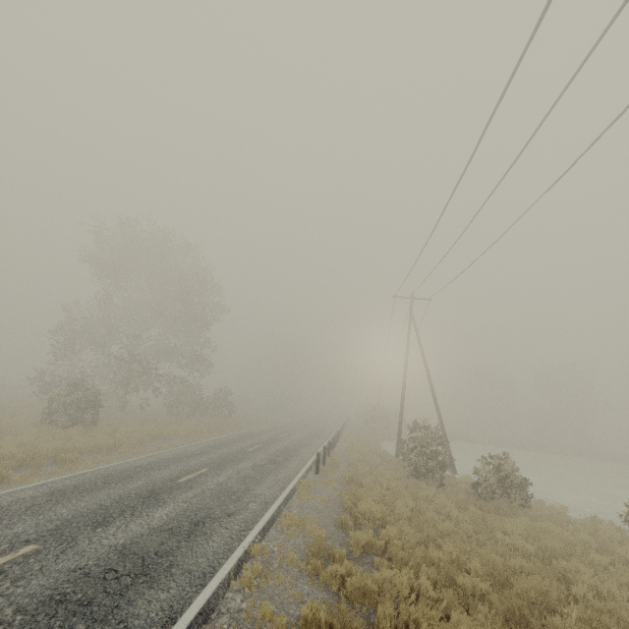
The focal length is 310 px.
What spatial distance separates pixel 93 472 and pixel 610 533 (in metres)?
17.9

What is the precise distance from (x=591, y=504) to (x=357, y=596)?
1920 centimetres

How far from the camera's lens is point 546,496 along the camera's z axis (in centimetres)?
1791

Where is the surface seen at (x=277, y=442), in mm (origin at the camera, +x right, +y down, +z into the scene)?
(-2604, 9061, 22219)

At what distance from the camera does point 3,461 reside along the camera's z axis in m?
11.9

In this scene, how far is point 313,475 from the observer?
50.0 feet

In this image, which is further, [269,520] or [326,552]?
[269,520]

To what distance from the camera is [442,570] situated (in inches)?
281

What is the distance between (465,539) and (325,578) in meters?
5.41

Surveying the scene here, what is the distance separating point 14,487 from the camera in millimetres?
9586

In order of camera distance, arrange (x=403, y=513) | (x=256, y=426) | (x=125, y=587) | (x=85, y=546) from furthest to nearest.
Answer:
(x=256, y=426) → (x=403, y=513) → (x=85, y=546) → (x=125, y=587)

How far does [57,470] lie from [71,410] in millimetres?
10132

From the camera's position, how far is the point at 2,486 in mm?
9711

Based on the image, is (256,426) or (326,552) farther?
(256,426)

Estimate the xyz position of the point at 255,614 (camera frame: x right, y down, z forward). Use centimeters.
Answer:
(-99, 502, 526)

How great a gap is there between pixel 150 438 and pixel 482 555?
1922 cm

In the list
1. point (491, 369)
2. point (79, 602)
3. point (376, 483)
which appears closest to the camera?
point (79, 602)

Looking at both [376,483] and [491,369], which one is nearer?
[376,483]

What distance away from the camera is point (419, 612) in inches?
215

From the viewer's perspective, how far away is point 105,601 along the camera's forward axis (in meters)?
4.94
